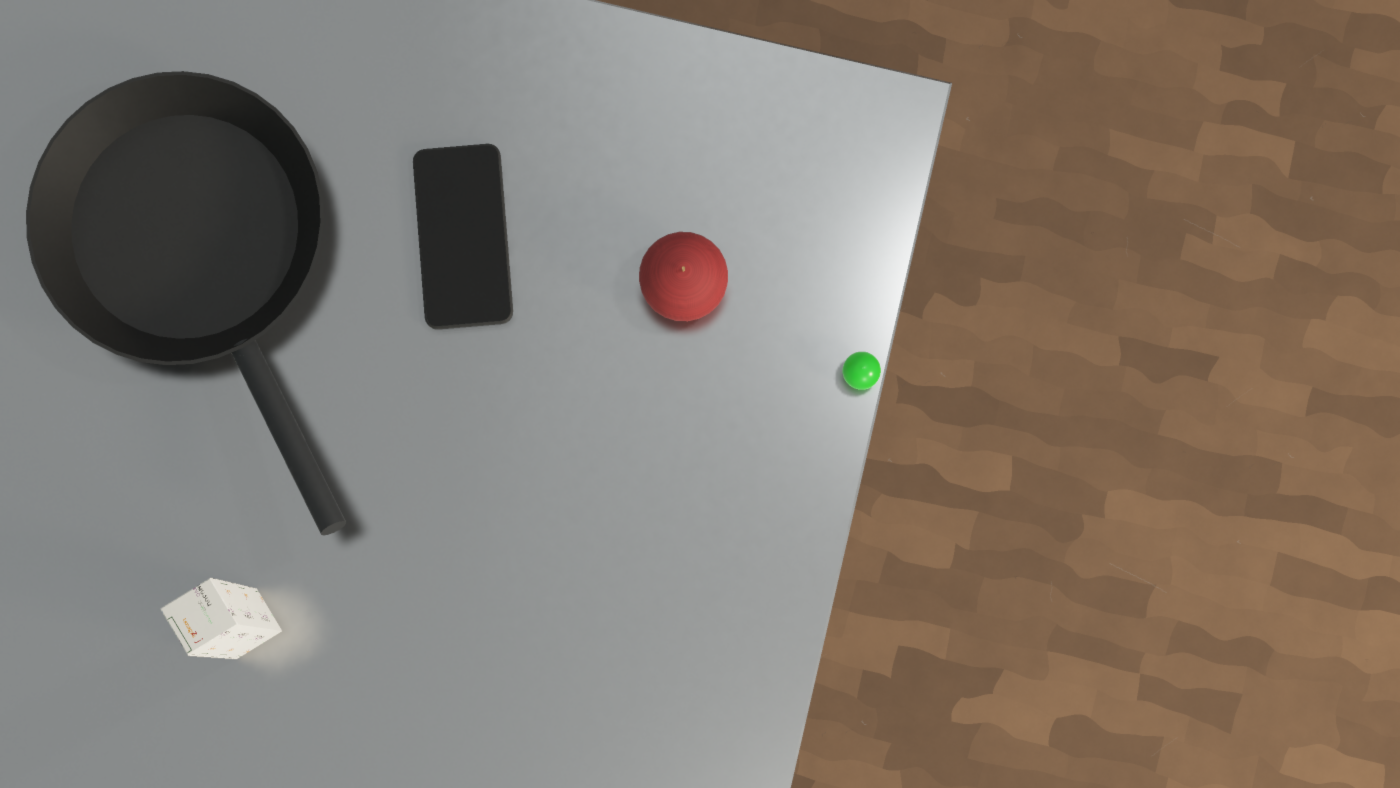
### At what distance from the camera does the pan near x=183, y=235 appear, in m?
Approx. 2.16 m

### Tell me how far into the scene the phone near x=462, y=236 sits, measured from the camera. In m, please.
Approx. 2.16 m

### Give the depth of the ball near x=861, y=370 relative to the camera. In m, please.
Approx. 2.12 m

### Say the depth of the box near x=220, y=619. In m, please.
Approx. 1.92 m

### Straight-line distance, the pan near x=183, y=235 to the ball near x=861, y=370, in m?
Approx. 0.57 m

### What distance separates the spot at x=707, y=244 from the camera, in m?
Approx. 2.11 m

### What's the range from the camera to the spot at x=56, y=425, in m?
Approx. 2.15 m

